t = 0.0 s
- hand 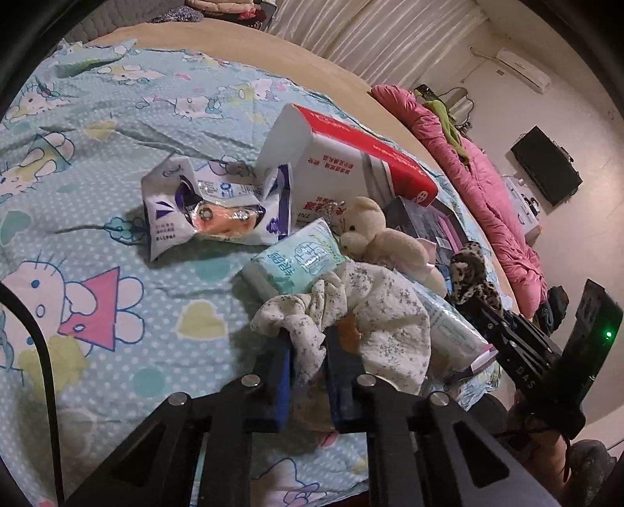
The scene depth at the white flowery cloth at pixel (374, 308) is 0.121 meters.
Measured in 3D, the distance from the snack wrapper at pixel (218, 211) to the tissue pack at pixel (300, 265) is 0.059 meters.
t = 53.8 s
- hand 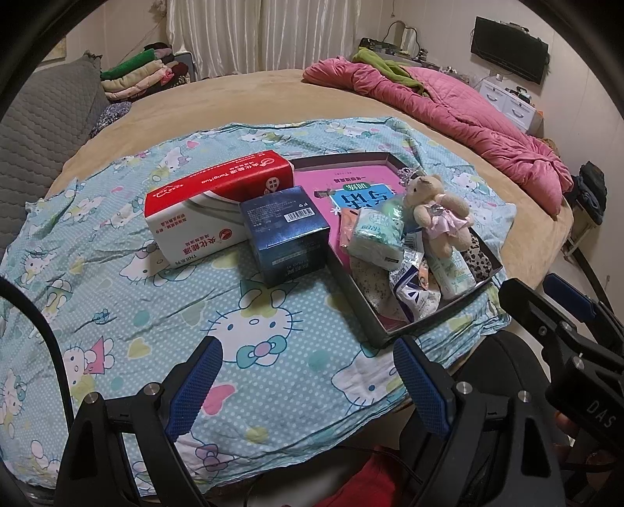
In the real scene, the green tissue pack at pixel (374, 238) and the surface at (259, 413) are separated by 0.187 meters, point to point.
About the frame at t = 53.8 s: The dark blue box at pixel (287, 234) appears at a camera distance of 0.222 meters.
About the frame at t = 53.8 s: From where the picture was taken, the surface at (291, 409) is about 0.187 meters away.
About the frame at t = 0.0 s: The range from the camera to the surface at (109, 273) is 0.100 meters.
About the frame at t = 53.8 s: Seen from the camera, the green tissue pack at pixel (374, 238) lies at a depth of 0.207 meters.
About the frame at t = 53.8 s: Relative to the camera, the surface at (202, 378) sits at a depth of 0.090 meters.
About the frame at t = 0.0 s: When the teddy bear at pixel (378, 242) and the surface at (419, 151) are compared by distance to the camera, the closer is the teddy bear at pixel (378, 242).
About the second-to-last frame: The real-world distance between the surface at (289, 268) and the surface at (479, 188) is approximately 1.041 meters.
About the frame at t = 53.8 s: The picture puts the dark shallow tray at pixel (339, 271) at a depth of 0.250 meters.
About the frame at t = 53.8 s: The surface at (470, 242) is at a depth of 0.211 meters.
